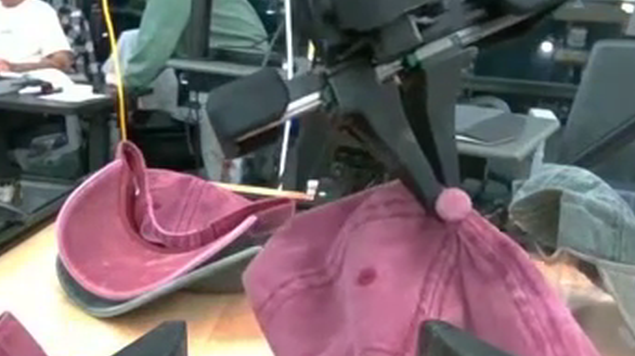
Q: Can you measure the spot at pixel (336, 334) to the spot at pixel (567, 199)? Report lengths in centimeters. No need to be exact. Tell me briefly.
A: About 27 centimeters apart.
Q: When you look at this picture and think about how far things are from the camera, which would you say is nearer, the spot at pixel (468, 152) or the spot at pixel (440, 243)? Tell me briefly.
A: That would be the spot at pixel (440, 243).
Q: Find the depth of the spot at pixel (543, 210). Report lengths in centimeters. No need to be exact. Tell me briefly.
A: It's 53 centimeters away.
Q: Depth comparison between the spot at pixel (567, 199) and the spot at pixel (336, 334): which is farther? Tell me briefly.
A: The spot at pixel (567, 199), it's more distant.
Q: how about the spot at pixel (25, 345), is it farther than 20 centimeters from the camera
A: yes
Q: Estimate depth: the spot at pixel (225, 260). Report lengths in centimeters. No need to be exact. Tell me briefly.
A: Roughly 51 centimeters from the viewpoint.
